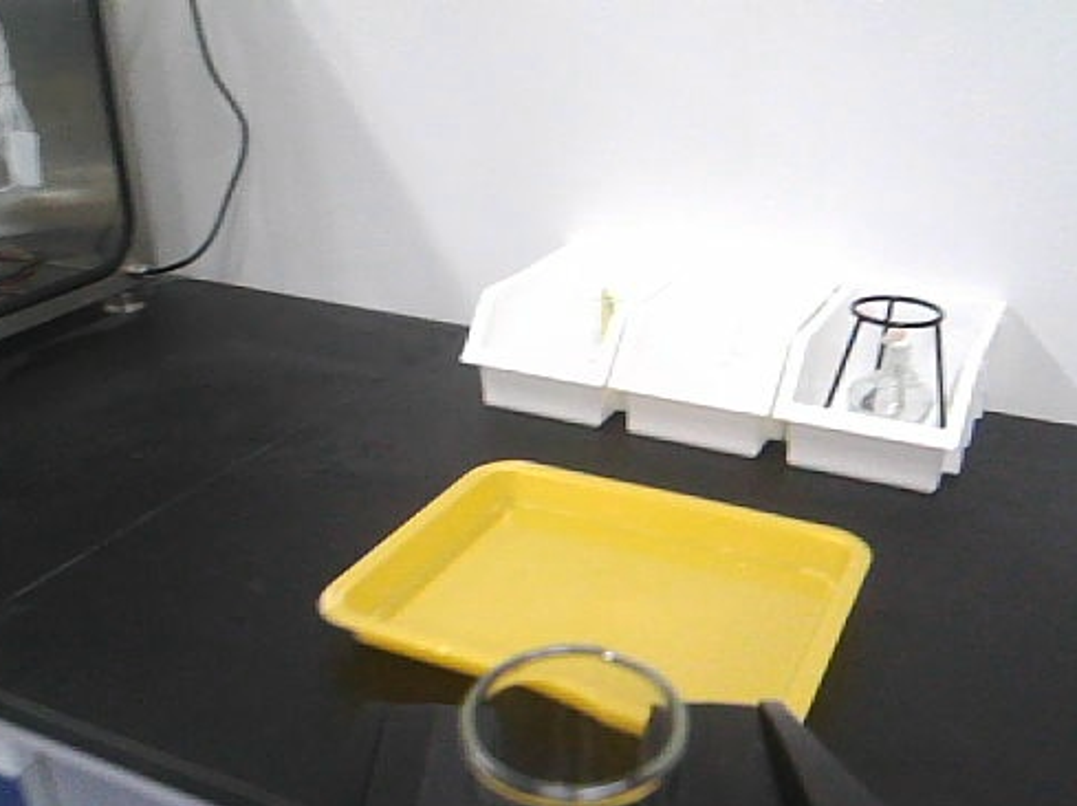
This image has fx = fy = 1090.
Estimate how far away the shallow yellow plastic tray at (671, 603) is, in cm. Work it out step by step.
Real span ≈ 33.0 cm
Opposite edges: (381, 543), (838, 638)
Apparent span = √((838 - 381)² + (638 - 543)²) = 467 px
Depth = focal length · real span / apparent span = 1090 · 33.0 / 467 = 77.0 cm
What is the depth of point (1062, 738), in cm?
65.4
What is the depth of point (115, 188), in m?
1.307
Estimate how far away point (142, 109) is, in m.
1.419
